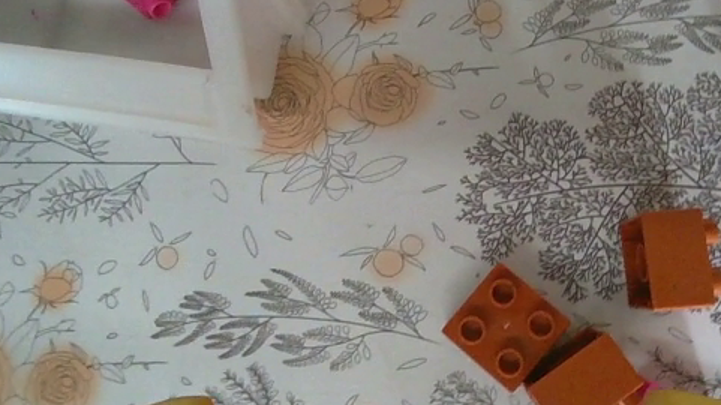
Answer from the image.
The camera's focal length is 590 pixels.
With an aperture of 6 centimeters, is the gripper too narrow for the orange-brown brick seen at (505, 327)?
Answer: No.
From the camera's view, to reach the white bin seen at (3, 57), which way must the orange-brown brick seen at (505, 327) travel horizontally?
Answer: left
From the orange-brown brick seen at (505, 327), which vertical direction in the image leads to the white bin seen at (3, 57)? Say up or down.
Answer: up
